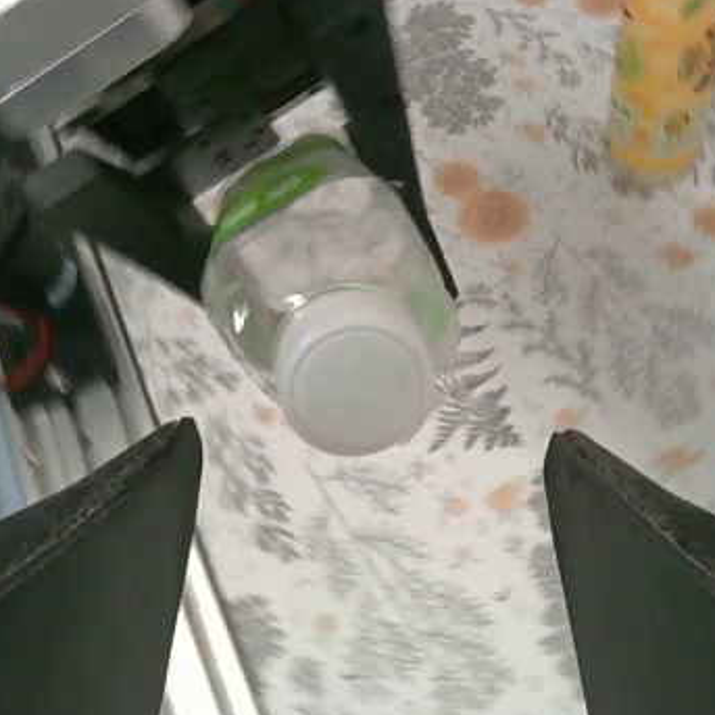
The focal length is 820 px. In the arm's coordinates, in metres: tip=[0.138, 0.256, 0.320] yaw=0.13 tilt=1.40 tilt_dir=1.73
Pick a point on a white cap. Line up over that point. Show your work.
White cap: pixel (359, 388)
Where the gripper would land: (473, 681)
Offset right in the picture ≈ -0.004 m
Offset up in the picture ≈ 0.016 m
Picture right, in the arm's axes = (cos(yaw), sin(yaw)) = (cos(0.13), sin(0.13)) = (0.992, 0.130)
Picture up, in the arm's axes = (-sin(yaw), cos(yaw)) = (-0.130, 0.992)
Move = offset right × picture right + offset up × picture up = -0.004 × (0.992, 0.130) + 0.016 × (-0.130, 0.992) = (-0.006, 0.015) m
New position = tip + move = (0.138, 0.256) + (-0.006, 0.015) = (0.132, 0.271) m
Length of the move = √((-0.006)² + 0.015²) = 0.016 m
Lined up to begin with (within 0.02 m)? 0.016 < 0.02, so yes
